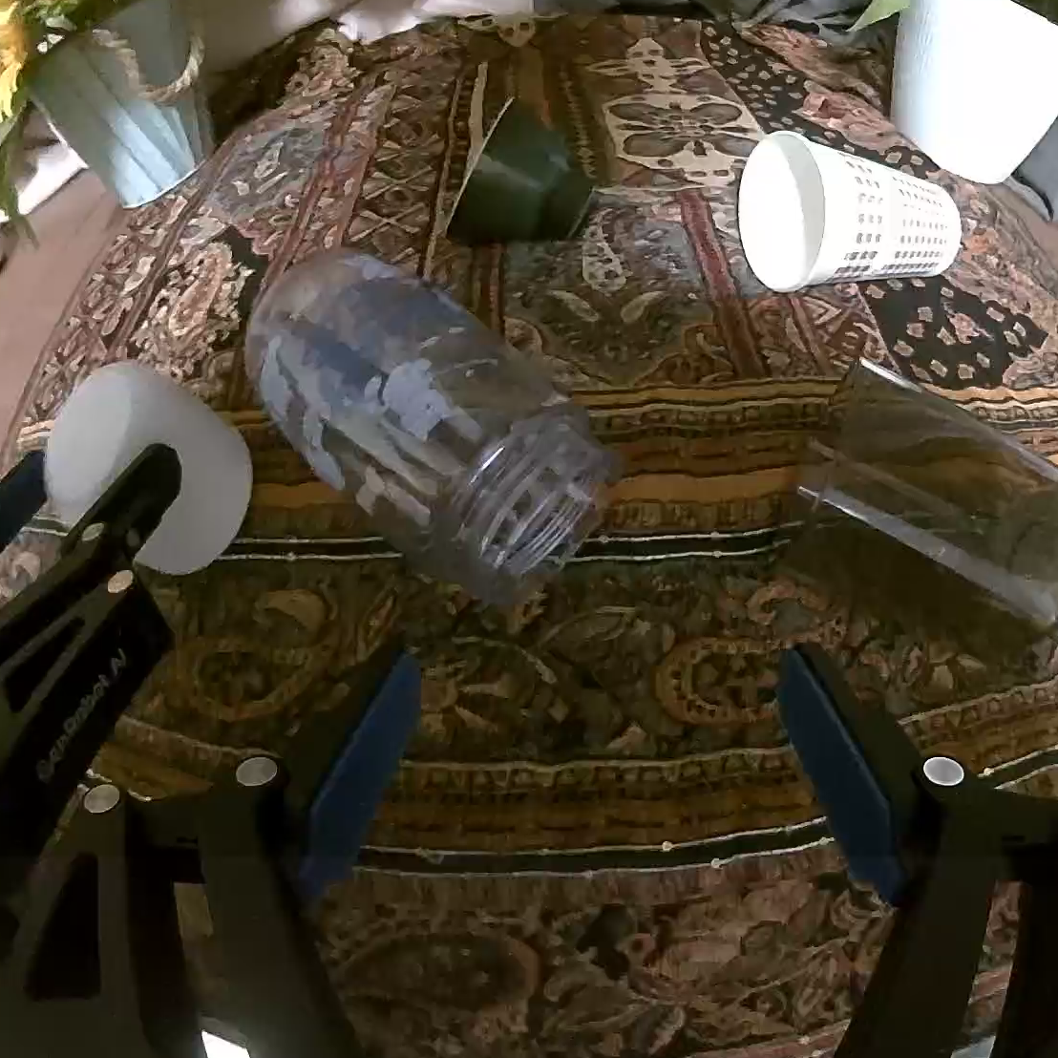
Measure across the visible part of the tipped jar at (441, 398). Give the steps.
True size ≈ 6.0 cm
Edges: (351, 497), (499, 336)
Size in pixels = sqrt((499 - 351)^2 + (497 - 336)^2) = 219 px
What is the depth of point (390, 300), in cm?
15.4
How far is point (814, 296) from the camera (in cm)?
24.9
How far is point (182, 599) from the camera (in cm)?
18.1
